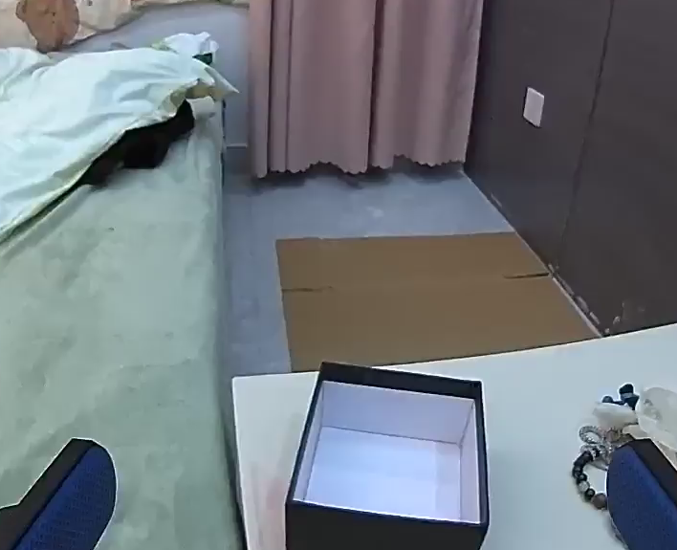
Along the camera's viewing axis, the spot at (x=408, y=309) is 130 cm out.
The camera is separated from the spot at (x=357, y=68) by 163 cm.
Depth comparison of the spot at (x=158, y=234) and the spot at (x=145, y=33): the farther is the spot at (x=145, y=33).
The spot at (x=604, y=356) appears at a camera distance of 47 cm.
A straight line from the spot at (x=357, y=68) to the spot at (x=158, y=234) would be 116 cm long.
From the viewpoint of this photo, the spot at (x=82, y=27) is 154 cm away.
